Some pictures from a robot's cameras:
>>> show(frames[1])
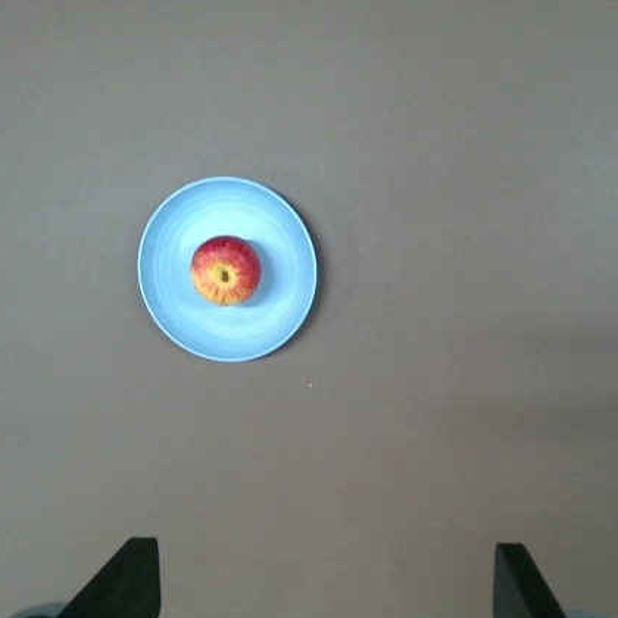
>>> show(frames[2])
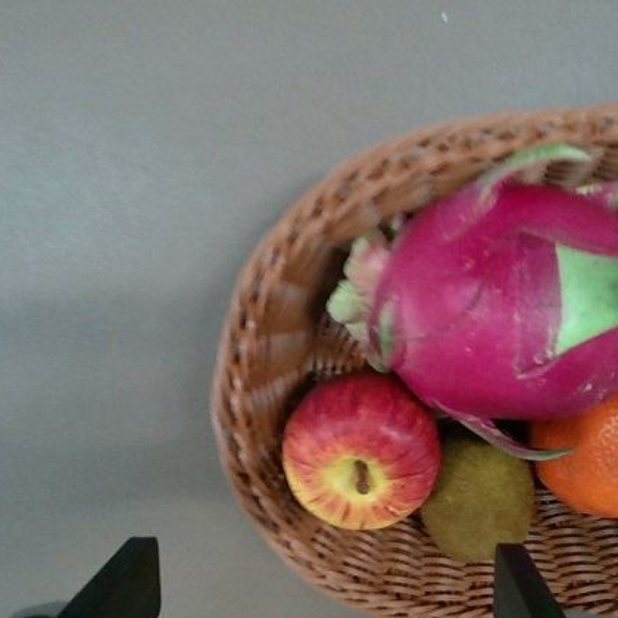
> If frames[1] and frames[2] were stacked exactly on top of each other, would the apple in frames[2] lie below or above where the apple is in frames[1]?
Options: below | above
below
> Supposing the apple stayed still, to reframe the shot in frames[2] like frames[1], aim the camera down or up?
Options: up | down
down
